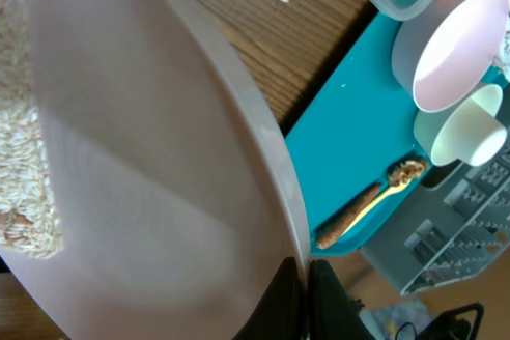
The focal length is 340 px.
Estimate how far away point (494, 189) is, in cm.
49.1
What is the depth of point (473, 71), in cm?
35.6
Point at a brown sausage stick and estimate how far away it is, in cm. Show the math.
Position in the image: (329, 235)
Edge pixels: (317, 245), (380, 190)
Span in the image = √((380 − 317)² + (245 − 190)²) = 84 px
Real span ≈ 11.6 cm
Depth = focal length × real span ÷ span in the image = 340 × 11.6 ÷ 84 = 47.0 cm
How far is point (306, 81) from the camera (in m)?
0.299
